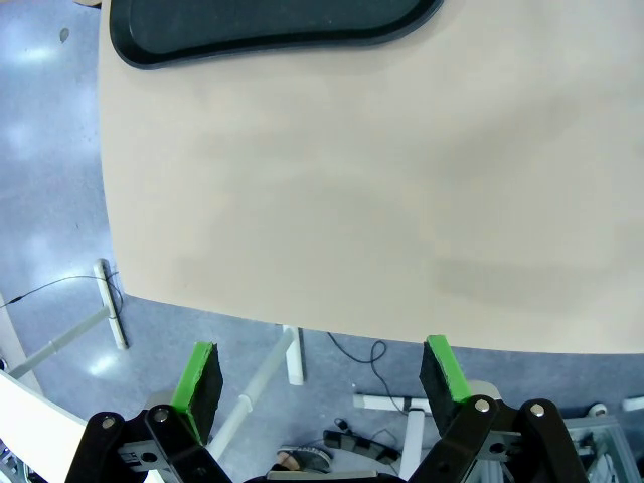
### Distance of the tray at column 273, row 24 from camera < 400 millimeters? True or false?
true

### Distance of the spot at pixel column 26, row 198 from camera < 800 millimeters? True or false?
false

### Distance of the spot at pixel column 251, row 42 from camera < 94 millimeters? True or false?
false

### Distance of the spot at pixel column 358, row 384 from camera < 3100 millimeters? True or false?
true

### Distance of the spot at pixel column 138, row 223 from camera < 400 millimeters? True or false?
true

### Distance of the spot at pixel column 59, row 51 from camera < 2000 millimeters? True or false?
true

